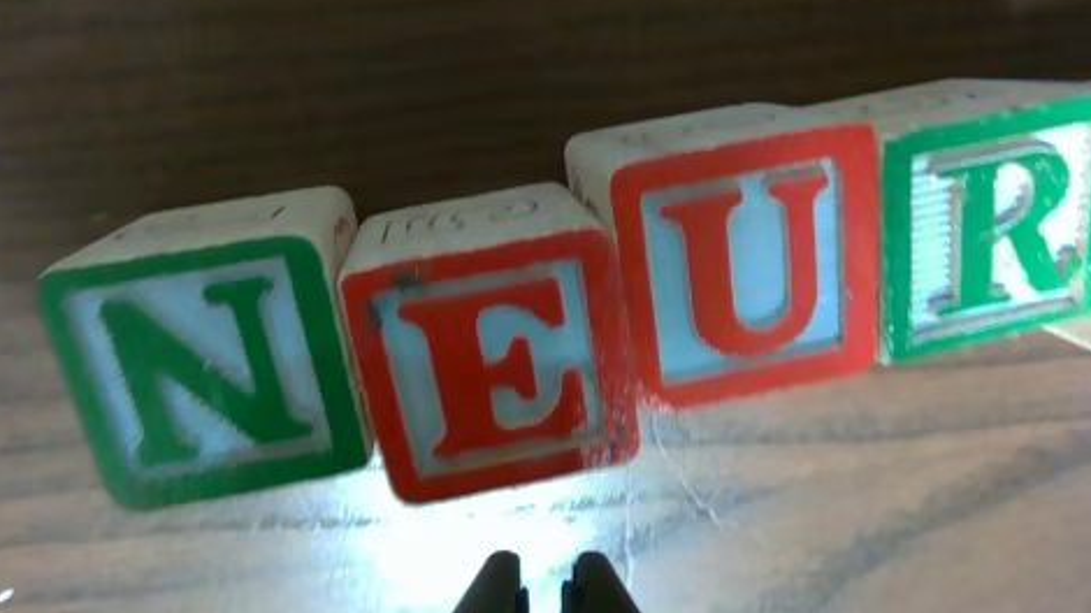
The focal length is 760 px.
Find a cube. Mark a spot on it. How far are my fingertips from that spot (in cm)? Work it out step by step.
Where the fingertips would meet: at (532, 595), depth ≈ 9.5 cm
Cube: at (191, 314), depth ≈ 7.8 cm
Ahead = object depth − fingertip depth = 7.8 − 9.5 = -1.7 cm
Right of the fingertips ≈ -3.5 cm
Down from the fingertips ≈ -3.5 cm
Distance = √(ahead² + right² + down²) = √((-1.7)² + (-3.5)² + (-3.5)²) = 5.2 cm
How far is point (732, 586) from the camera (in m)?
0.137
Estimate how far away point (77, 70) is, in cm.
9.6
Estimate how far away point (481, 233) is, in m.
0.086
